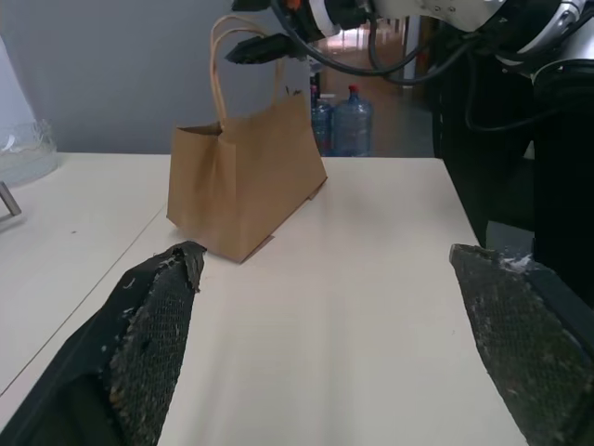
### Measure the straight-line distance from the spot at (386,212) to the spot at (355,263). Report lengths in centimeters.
10.9 centimeters

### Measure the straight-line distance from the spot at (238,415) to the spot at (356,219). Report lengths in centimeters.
26.8 centimeters

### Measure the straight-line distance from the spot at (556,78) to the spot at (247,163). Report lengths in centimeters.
28.9 centimeters

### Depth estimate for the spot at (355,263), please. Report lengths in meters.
0.380 meters

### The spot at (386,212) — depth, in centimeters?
45.9 centimeters

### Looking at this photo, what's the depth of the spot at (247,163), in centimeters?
38.1 centimeters

